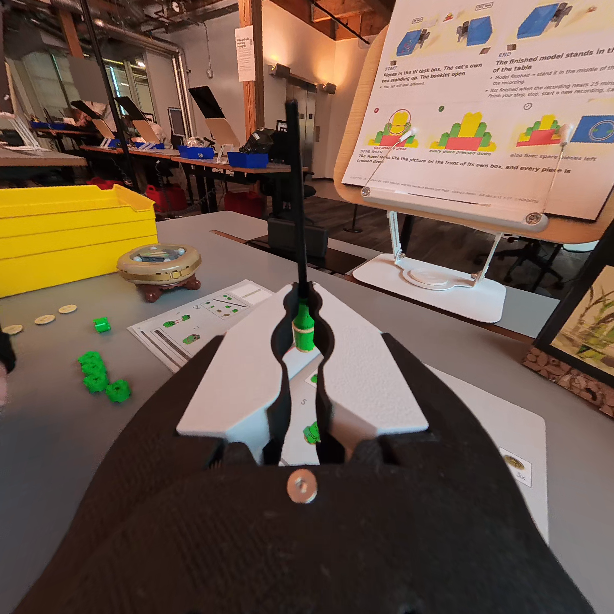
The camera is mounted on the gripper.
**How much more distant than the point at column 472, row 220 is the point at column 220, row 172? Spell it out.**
two thousand one hundred sixty-two millimetres

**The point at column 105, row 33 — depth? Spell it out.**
four thousand six hundred eighty-two millimetres

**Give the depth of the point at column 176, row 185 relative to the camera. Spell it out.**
three thousand six hundred fifty-five millimetres

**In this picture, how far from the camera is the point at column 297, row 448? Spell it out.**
one hundred eighty-nine millimetres

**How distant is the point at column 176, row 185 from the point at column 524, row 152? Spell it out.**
four thousand two hundred seventy millimetres

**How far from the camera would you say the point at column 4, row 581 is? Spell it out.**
one hundred twenty-seven millimetres

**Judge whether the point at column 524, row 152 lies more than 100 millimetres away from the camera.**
yes

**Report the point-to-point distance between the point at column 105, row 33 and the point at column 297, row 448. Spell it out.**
seven thousand six hundred ninety-nine millimetres

